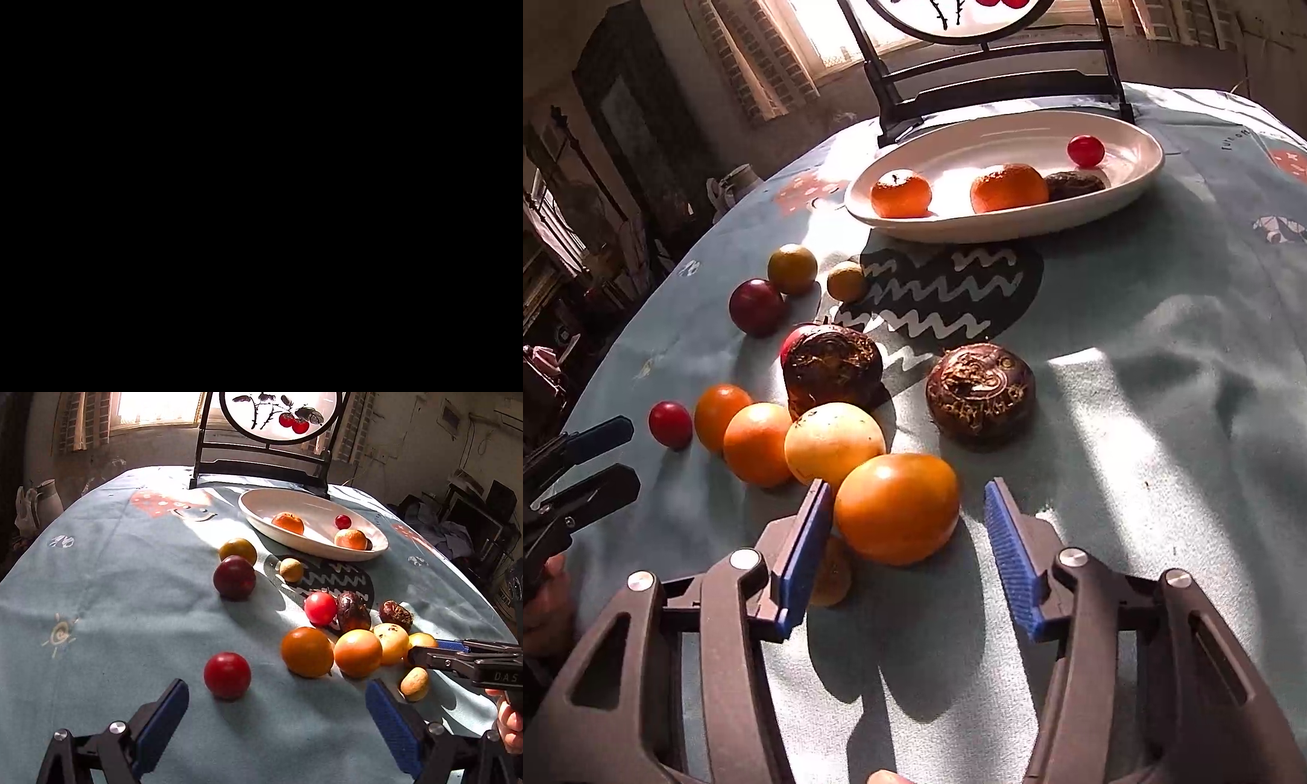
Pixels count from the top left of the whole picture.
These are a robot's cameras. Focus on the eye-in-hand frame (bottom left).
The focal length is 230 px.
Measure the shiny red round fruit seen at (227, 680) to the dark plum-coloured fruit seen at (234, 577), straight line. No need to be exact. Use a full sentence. The Euclidean distance from the shiny red round fruit seen at (227, 680) to the dark plum-coloured fruit seen at (234, 577) measures 10 cm.
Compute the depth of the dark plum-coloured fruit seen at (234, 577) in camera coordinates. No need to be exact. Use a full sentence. The distance from the camera to the dark plum-coloured fruit seen at (234, 577) is 20 cm.
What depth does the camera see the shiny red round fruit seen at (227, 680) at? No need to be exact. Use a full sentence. Seen from the camera, the shiny red round fruit seen at (227, 680) lies at a depth of 13 cm.
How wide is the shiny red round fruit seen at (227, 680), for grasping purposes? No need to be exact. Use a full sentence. The span of the shiny red round fruit seen at (227, 680) from edge to edge is 3 cm.
